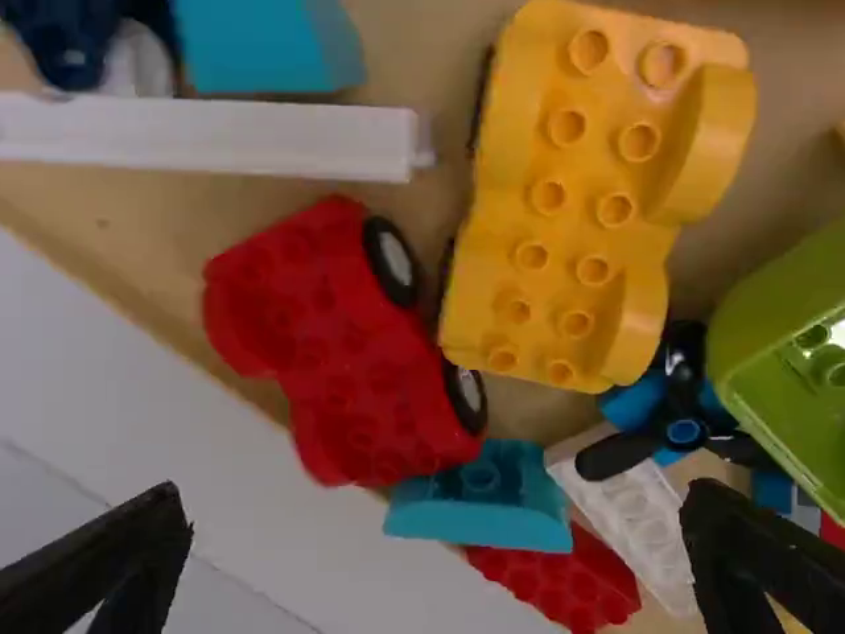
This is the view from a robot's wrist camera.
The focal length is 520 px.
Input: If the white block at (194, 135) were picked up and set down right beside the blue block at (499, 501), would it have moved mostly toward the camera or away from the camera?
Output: away from the camera
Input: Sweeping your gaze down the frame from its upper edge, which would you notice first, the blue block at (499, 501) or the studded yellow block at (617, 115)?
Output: the studded yellow block
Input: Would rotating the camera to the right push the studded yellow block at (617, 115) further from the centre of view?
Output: no
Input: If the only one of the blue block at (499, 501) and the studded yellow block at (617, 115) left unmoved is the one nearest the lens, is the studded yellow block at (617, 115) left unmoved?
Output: yes
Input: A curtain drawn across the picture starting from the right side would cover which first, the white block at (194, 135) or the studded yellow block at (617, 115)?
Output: the studded yellow block
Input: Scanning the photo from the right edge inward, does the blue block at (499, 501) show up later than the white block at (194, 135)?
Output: no
